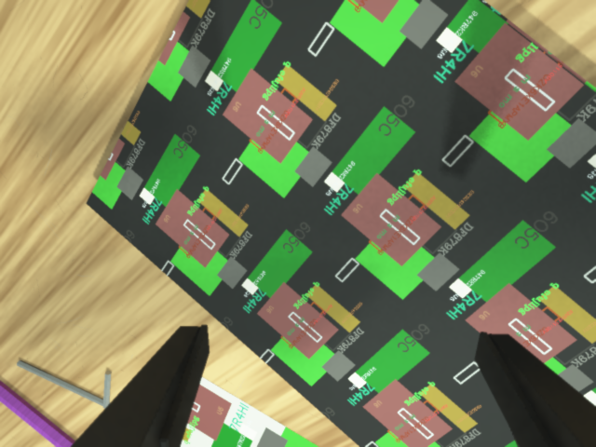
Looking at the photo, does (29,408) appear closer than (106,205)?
No

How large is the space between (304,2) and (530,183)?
0.10 metres

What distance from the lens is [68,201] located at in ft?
0.78

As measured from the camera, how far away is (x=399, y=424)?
194 millimetres

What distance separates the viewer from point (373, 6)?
150 millimetres

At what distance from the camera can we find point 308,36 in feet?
0.52

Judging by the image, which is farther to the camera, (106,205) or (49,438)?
(49,438)

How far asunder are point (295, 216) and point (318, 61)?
0.06 meters

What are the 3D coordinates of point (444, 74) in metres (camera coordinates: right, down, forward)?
(0.049, -0.050, 0.149)

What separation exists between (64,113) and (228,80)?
10.1cm

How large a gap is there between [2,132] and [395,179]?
0.21 metres

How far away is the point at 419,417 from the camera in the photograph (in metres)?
0.19

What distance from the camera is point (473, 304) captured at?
6.62 inches

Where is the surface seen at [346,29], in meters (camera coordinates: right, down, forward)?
(0.017, -0.068, 0.155)

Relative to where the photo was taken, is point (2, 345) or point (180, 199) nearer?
point (180, 199)

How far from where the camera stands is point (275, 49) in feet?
0.54

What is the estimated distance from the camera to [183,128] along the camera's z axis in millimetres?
187
